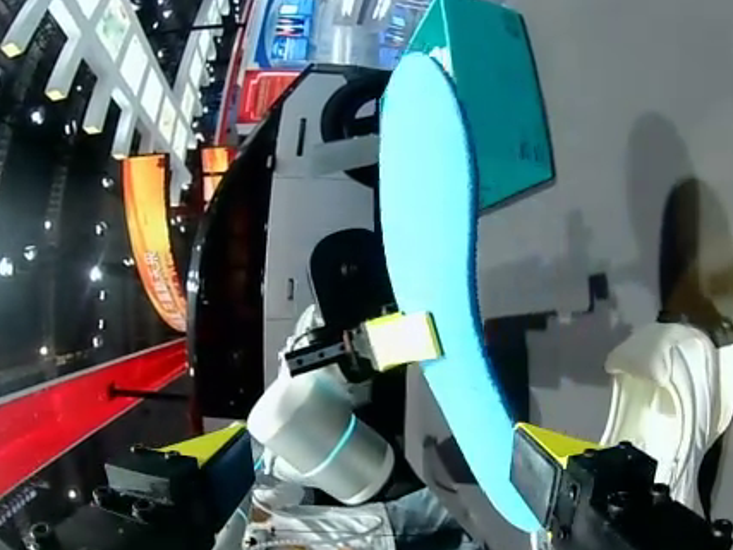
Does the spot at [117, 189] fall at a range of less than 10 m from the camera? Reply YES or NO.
YES
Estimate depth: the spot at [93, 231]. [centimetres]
509.9 cm
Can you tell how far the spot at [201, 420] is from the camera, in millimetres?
2452 mm
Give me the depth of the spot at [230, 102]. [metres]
6.768 m
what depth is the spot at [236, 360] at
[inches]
100.3 in
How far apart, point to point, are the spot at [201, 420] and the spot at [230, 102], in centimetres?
664.8 cm
